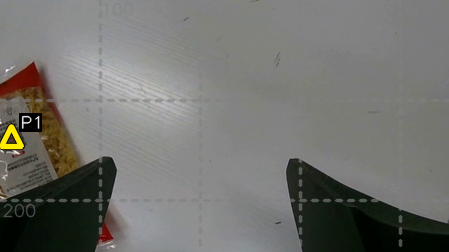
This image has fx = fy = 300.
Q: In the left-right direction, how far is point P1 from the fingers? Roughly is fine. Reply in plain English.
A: 21 centimetres to the left, more or less.
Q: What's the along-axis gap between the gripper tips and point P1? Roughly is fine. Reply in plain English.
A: Point P1 is 12 centimetres ahead.
